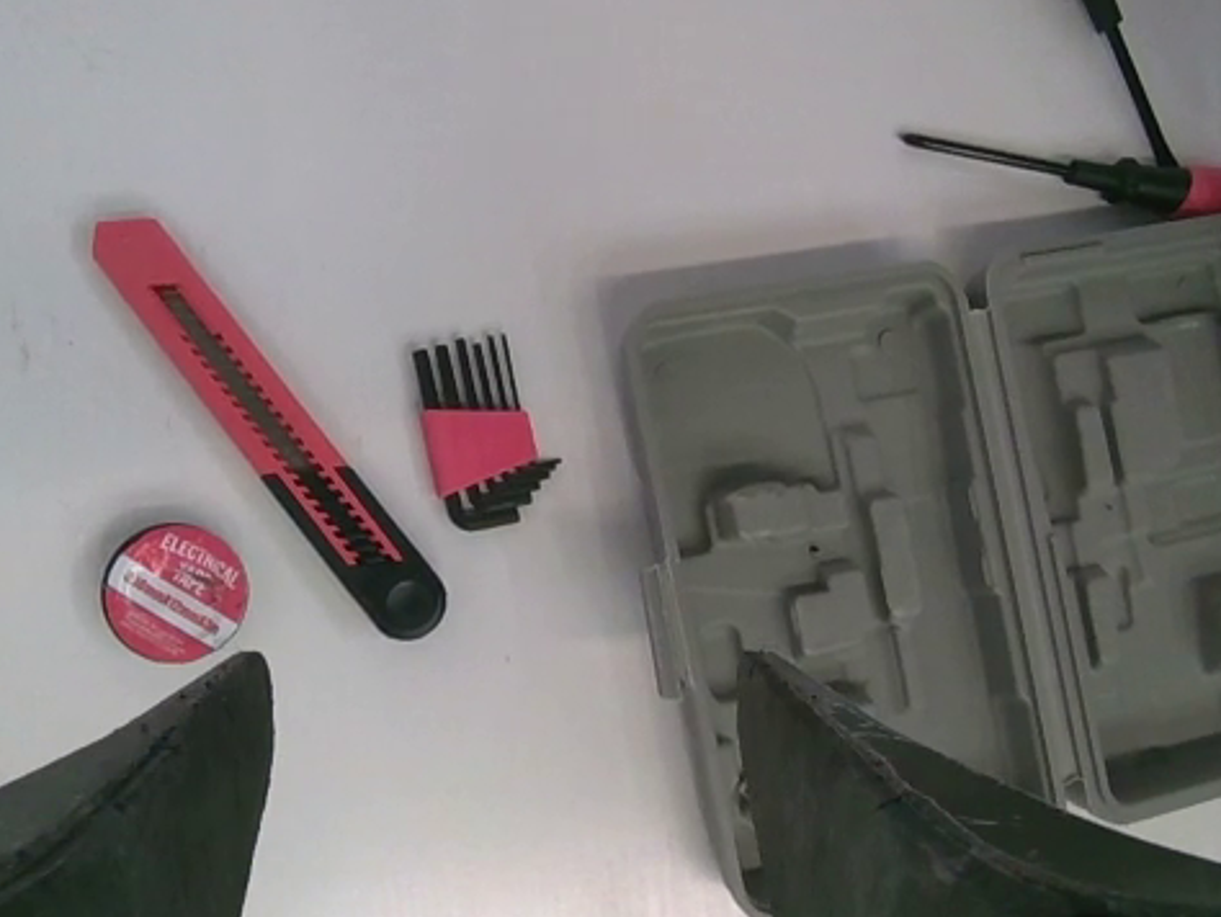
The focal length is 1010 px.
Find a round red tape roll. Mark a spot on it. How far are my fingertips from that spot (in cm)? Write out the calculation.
Where the fingertips would meet: pixel (502, 678), depth ≈ 14.9 cm
Round red tape roll: pixel (176, 593), depth ≈ 30.2 cm
Forward = object depth − fingertip depth = 30.2 − 14.9 = 15.3 cm
Right of the fingertips ≈ -10.1 cm
Down from the fingertips ≈ -0.6 cm
Straight-line distance = √(forward² + right² + down²) = √(15.3² + (-10.1)² + (-0.6)²) = 18.3 cm
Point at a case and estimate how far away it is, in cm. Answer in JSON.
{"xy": [820, 320], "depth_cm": 33.9}
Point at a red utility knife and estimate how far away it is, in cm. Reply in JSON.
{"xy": [266, 423], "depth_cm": 30.7}
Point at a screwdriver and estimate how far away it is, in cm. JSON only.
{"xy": [1129, 181], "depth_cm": 36.3}
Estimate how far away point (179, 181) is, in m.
0.317
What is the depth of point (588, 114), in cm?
34.0
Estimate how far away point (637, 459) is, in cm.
33.9
